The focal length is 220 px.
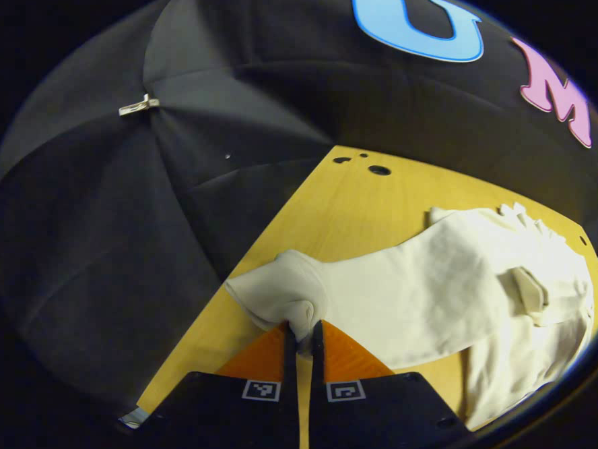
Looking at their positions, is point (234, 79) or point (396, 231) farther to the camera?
point (234, 79)

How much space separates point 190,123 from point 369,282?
52.8cm

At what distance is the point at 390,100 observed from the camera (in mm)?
375

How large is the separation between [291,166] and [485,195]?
52.7 cm

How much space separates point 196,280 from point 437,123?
2.528ft

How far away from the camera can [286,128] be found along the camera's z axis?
50.6 cm

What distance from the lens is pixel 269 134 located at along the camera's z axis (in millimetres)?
509

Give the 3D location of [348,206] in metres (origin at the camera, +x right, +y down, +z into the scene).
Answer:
(0.081, -0.034, 0.347)

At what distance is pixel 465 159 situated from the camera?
16.13 inches

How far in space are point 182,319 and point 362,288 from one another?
0.525 m

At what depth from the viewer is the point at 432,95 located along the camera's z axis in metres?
0.320

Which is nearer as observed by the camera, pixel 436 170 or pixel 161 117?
pixel 161 117

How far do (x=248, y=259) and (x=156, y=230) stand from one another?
1.092 ft

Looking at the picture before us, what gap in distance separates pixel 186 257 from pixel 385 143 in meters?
0.622

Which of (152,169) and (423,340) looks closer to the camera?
(423,340)

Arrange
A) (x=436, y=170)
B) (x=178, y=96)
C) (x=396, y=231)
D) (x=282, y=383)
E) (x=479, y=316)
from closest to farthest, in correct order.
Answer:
(x=282, y=383), (x=479, y=316), (x=396, y=231), (x=178, y=96), (x=436, y=170)

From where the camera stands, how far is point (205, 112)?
0.422 metres

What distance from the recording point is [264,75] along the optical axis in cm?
40.0

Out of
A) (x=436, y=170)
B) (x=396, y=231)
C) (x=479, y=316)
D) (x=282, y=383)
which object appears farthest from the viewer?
(x=436, y=170)

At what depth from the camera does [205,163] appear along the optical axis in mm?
502

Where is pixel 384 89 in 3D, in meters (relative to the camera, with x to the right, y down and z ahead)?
(0.183, -0.338, 0.357)

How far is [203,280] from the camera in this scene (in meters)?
0.566

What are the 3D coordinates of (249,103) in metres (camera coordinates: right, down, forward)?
(-0.124, -0.340, 0.447)
